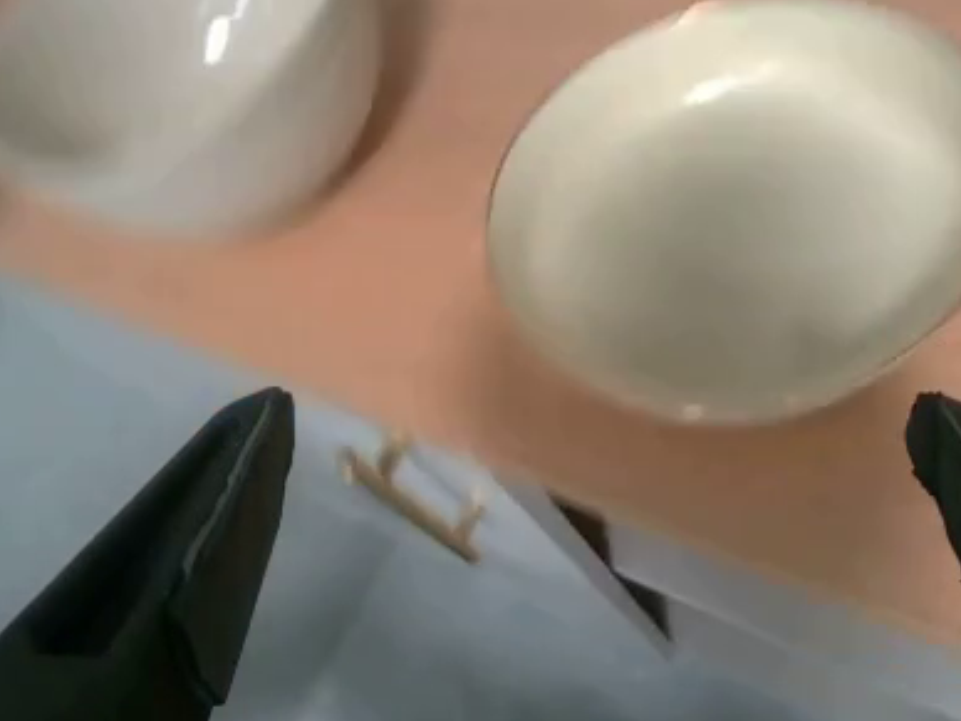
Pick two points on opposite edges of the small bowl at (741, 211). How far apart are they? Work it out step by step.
Actual size ≈ 13.6 cm
Opposite edges: (563, 368), (943, 35)
Apparent size = √((943 − 563)² + (368 − 35)²) = 505 px
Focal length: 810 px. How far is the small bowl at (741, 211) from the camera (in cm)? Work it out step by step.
Distance from the camera = focal length × actual size / apparent size = 810 × 13.6 / 505 = 21.8 cm
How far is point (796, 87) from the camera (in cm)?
24.0
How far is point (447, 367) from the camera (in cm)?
23.8
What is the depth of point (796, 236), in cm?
23.0
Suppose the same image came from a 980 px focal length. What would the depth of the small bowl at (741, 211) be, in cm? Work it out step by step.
Distance from the camera = focal length × actual size / apparent size = 980 × 13.6 / 505 = 26.4 cm
